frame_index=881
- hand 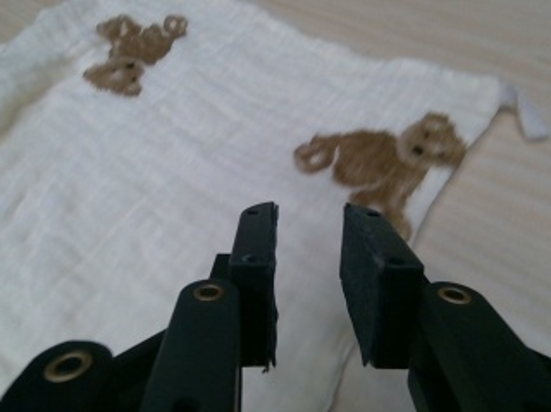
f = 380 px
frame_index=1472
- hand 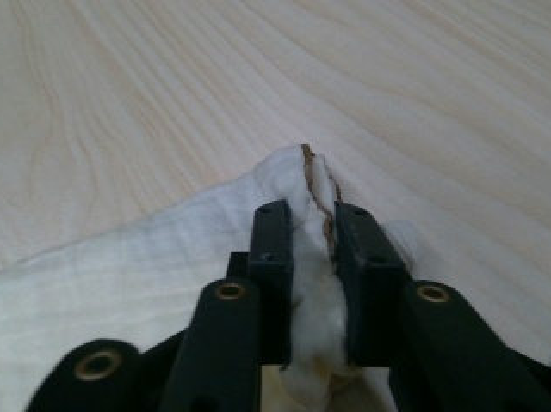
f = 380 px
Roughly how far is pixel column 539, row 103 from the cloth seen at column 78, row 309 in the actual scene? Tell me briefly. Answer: My estimate is 15.9 cm.
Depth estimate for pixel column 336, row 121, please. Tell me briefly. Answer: I'd say 13.6 cm.
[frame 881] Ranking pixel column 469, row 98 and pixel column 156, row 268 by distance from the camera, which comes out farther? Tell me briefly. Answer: Probably pixel column 469, row 98.
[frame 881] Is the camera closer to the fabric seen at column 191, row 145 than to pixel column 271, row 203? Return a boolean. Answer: false
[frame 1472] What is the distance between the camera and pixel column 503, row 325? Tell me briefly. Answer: Looks like 10.2 cm.
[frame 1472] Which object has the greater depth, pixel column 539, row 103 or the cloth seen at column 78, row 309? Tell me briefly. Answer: Pixel column 539, row 103 is deeper.
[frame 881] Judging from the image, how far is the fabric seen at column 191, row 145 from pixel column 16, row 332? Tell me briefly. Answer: Roughly 10.9 cm.
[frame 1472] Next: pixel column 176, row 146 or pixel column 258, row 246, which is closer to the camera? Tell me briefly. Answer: Pretty sure it's pixel column 258, row 246.
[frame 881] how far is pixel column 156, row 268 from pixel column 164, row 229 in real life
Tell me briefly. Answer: ~1.9 cm
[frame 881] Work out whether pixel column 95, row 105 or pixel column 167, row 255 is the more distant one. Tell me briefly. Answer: That would be pixel column 95, row 105.
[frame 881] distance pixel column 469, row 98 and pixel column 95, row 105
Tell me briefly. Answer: ~20.1 cm
